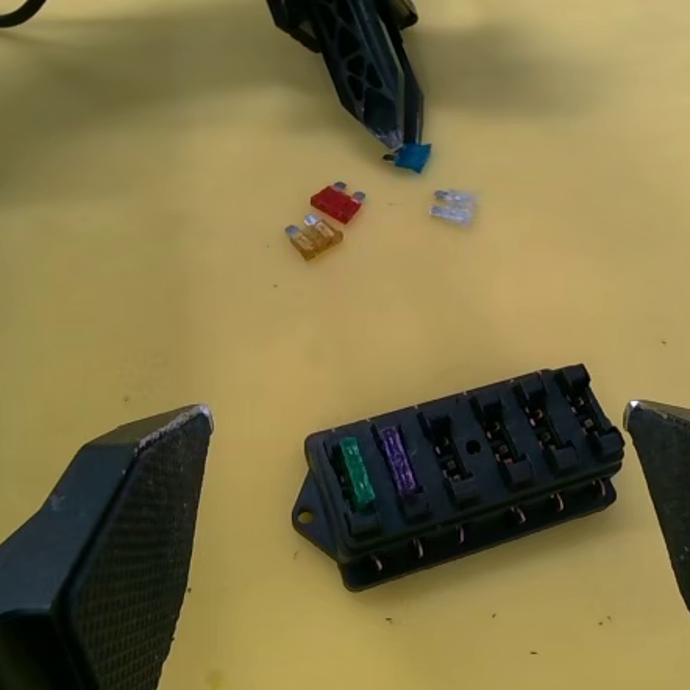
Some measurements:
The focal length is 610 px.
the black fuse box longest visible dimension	0.10 m
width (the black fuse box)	0.05 m
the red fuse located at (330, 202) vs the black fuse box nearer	the black fuse box
